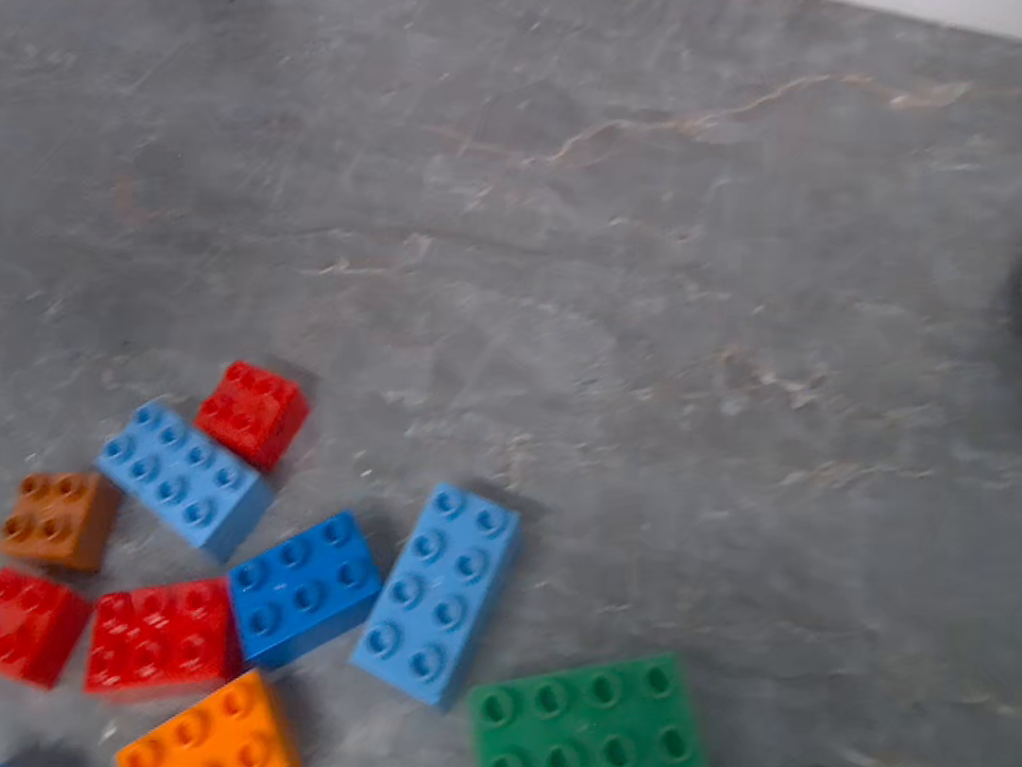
- the green brick @ (595,729)/the blue six-stud brick @ (305,592) closer to camera: the green brick
- the blue six-stud brick @ (305,592) width estimate: 1.9 in
